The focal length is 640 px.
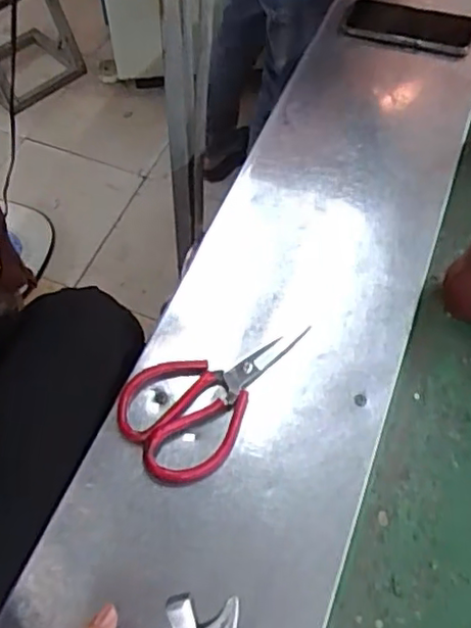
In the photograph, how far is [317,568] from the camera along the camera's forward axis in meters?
0.525

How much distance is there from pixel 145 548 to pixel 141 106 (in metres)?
1.514

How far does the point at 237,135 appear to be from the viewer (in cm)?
175.5

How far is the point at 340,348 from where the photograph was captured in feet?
2.069

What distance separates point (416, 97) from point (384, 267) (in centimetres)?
29.4

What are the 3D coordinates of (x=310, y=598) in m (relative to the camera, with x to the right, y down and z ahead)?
(0.055, 0.214, 0.514)

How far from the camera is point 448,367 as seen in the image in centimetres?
64.9

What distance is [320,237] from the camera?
0.698 metres

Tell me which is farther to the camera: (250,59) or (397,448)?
(250,59)

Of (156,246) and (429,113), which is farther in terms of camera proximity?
(156,246)

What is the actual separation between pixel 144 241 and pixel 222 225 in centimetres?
95.5

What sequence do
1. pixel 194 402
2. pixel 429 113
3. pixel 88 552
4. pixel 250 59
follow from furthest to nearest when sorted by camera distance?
pixel 250 59 > pixel 429 113 > pixel 194 402 > pixel 88 552

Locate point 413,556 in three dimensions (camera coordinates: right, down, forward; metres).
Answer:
(0.145, 0.198, 0.564)

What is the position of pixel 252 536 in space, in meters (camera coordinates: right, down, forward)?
(0.013, 0.178, 0.542)

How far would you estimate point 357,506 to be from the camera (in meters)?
0.549

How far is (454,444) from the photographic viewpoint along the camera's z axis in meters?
0.614

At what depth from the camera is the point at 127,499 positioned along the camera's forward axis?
552 mm

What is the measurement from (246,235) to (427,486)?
298 mm

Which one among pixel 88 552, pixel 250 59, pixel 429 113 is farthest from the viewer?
pixel 250 59

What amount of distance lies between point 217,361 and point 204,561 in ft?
0.571

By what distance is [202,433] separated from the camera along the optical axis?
1.929 ft

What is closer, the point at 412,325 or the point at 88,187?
the point at 412,325

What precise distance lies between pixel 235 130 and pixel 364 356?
49.07 inches
